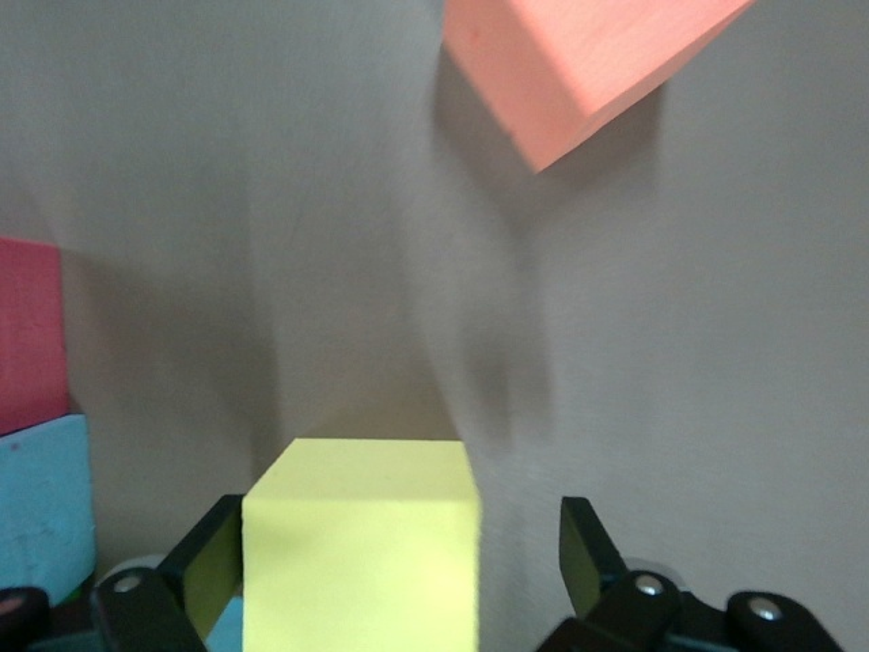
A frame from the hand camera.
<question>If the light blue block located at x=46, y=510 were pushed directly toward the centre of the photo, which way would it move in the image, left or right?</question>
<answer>right</answer>
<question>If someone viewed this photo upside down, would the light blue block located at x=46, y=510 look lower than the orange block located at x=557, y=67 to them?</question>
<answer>no</answer>
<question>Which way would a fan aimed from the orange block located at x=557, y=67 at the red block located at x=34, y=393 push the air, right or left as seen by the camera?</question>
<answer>left</answer>
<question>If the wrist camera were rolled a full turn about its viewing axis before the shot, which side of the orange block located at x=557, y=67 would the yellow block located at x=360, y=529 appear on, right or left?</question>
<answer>left</answer>
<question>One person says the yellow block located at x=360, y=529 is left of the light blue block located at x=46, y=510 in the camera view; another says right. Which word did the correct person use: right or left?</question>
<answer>right</answer>
